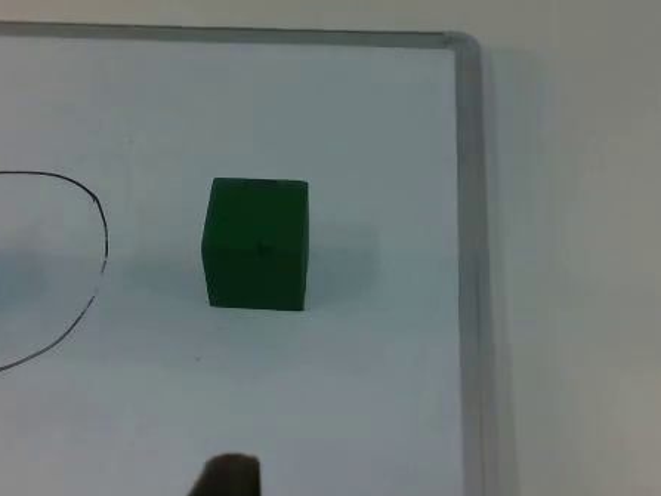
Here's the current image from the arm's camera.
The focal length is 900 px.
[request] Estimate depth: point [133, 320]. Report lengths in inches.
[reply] Estimated at 18.1 inches.
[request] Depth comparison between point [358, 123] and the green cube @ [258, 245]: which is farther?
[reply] It's point [358, 123].
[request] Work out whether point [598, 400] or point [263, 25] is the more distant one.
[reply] Point [263, 25], by depth.
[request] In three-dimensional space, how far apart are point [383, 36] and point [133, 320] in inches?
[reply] Straight line: 10.7 inches.
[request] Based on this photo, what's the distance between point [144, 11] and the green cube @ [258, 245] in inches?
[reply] Roughly 11.8 inches.
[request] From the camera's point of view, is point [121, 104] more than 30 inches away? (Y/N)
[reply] N
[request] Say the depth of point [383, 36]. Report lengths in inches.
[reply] 24.1 inches or so.
